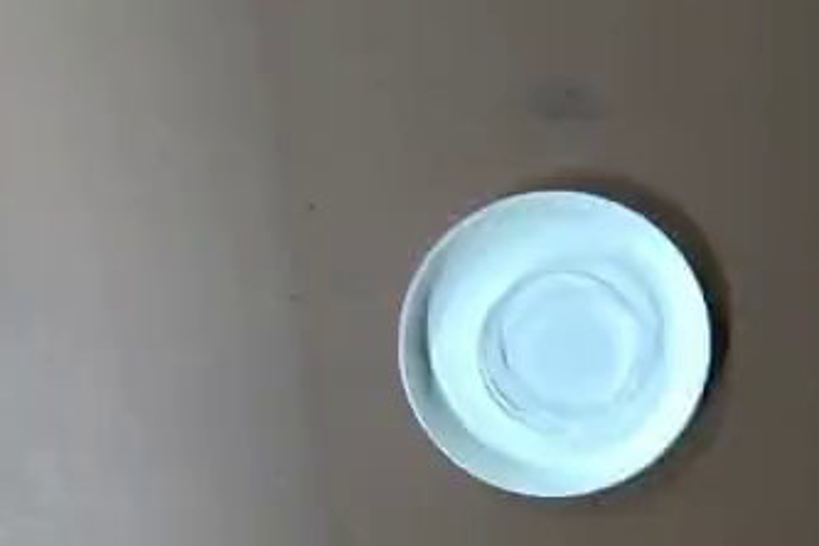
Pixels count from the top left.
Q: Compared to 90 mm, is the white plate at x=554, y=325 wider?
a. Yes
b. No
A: a
